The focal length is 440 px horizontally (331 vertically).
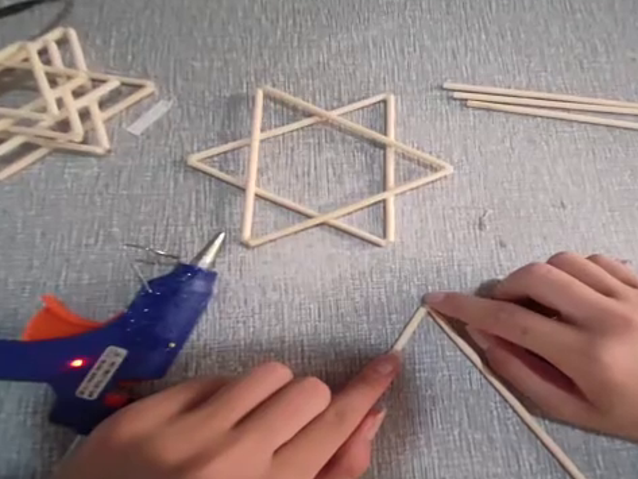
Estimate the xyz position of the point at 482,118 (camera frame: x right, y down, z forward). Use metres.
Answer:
(0.101, -0.099, 0.259)

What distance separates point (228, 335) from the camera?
240 mm

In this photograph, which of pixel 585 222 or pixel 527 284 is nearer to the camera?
pixel 527 284

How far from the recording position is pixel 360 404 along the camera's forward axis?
192 millimetres

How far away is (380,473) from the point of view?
0.666ft

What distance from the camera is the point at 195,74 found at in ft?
0.981

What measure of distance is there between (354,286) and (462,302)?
6.1 cm

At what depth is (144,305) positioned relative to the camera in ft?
0.750

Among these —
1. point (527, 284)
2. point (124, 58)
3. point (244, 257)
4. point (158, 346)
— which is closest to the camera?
point (527, 284)

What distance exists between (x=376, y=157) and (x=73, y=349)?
0.634 ft

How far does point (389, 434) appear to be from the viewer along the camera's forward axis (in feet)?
0.681

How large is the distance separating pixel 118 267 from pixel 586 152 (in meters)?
0.278

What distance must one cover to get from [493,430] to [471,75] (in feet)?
0.901

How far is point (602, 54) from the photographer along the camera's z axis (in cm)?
26.3

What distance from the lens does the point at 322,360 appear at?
22.6cm

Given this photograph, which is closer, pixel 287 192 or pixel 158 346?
pixel 158 346

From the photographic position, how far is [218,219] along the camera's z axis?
264 mm

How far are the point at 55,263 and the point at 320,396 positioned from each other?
169mm

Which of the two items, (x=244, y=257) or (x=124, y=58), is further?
(x=124, y=58)

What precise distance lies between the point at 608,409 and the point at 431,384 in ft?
0.276

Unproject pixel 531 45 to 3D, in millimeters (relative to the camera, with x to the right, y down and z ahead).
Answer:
(141, -171, 273)

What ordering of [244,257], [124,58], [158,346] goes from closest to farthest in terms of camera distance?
[158,346] → [244,257] → [124,58]

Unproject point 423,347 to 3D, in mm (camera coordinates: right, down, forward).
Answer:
(54, 74, 218)
